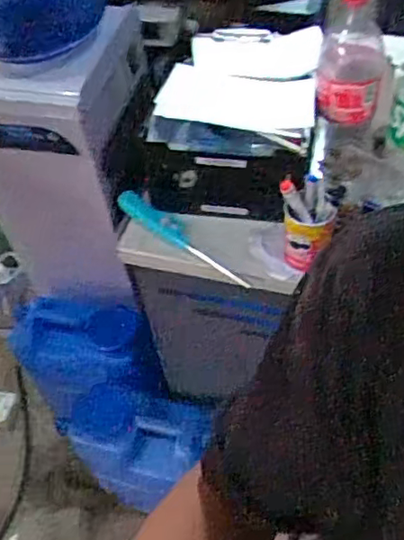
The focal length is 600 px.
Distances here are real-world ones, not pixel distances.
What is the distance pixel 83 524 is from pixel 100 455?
0.42 meters

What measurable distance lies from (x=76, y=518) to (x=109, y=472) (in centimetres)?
39.6

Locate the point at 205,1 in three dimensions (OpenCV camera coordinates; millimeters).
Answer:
(8, -557, 1220)

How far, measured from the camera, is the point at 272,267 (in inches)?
34.36

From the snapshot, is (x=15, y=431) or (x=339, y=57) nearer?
(x=339, y=57)

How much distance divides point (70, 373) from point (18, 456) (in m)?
0.55

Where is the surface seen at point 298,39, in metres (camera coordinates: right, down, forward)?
(0.150, -0.359, 0.916)

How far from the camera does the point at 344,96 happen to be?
2.570ft

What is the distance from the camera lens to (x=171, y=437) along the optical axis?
126.7 cm

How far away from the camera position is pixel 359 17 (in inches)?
30.33

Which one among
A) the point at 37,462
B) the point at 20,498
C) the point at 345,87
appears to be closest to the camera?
the point at 345,87

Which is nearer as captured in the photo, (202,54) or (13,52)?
(202,54)

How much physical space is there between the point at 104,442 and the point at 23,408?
71.3 centimetres

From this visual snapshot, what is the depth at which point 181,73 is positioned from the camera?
898 millimetres

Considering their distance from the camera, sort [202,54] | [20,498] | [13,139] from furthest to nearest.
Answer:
[20,498] → [13,139] → [202,54]

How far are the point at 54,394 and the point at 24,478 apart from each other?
0.49 m

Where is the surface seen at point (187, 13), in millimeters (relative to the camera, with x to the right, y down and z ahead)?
(-30, -537, 1231)

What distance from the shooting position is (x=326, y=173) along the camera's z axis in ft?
3.12

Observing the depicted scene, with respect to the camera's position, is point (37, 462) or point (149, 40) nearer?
point (149, 40)

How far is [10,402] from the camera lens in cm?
184.9

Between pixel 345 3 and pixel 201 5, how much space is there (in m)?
0.56

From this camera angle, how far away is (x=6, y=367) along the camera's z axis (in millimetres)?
1986

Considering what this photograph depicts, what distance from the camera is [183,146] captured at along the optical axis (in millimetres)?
871
